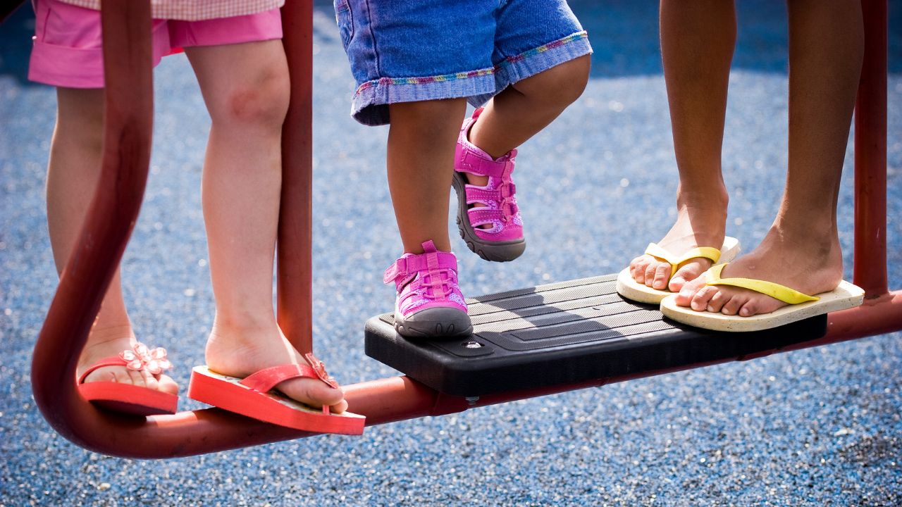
### Where along the depth axis is the red flip flop @ (270, 398), counting from the camera? [feet] No need to be exact. Just the number.
4

### Which lies at the greater depth: point (896, 367) or the yellow flip flop @ (764, 320)?
point (896, 367)

### distance from camera to the pink velcro sandal @ (490, 199)? [feet] No need to be exact. Just the number.
5

### I wonder if point (650, 404) is further away from the camera than point (284, 9).
Yes.

